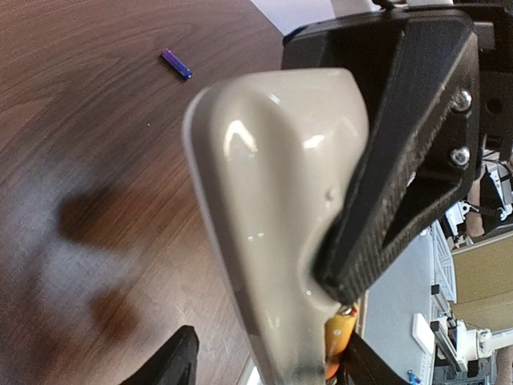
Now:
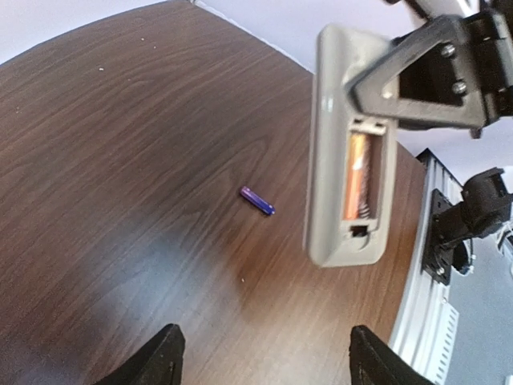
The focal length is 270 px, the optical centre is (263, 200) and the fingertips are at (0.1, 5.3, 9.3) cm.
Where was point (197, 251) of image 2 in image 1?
[107, 89]
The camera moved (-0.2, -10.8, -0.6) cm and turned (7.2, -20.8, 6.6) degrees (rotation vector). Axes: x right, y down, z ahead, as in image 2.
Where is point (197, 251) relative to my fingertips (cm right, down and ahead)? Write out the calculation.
Same point in image 1: (107, 89)
Lens distortion: too large to triangulate
Depth: about 25.3 cm
Right of the camera: about -6.4 cm
Down from the camera: about 4.9 cm
From the fingertips = (right, down, depth) - fingertips = (-6.4, 4.9, 25.3) - (0.1, 5.3, 9.3) = (-6.5, -0.4, 16.0) cm
Would the fingertips close on that exact spot? no
